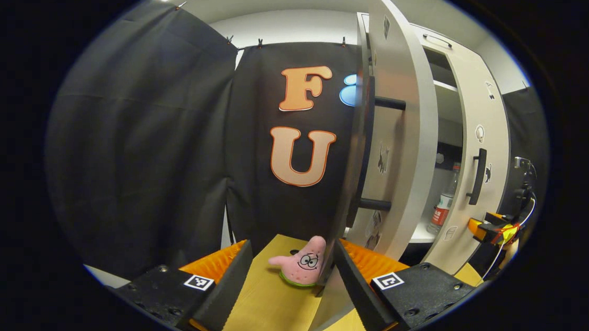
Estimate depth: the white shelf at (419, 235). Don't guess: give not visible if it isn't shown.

12.4 inches

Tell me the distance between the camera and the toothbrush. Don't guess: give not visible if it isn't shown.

not visible

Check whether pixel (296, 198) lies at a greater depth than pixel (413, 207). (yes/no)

yes

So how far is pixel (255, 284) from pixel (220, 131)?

32.9 inches

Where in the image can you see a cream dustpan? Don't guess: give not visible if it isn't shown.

not visible

